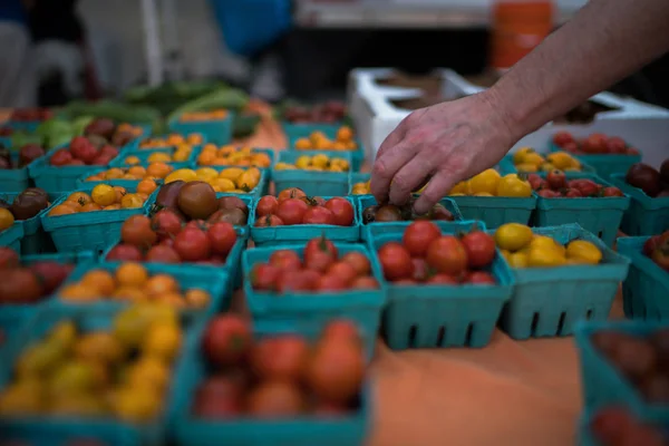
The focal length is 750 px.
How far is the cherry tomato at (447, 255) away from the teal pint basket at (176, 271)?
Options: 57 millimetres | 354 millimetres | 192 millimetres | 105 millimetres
192 millimetres
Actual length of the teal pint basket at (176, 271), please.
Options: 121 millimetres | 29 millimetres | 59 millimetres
121 millimetres
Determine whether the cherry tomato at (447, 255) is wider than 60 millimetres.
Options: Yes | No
No
